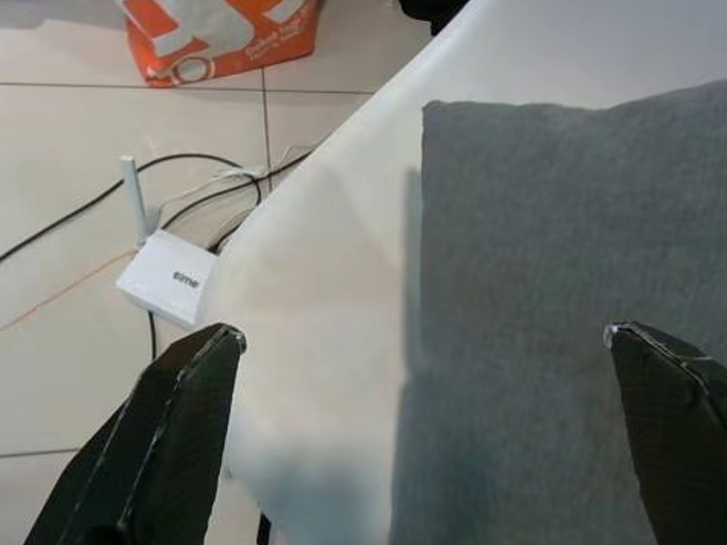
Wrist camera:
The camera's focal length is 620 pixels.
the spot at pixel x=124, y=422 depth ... 80 mm.
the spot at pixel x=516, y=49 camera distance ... 495 mm.
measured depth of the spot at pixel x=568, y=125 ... 332 mm.
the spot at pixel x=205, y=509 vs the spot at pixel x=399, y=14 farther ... The spot at pixel x=399, y=14.
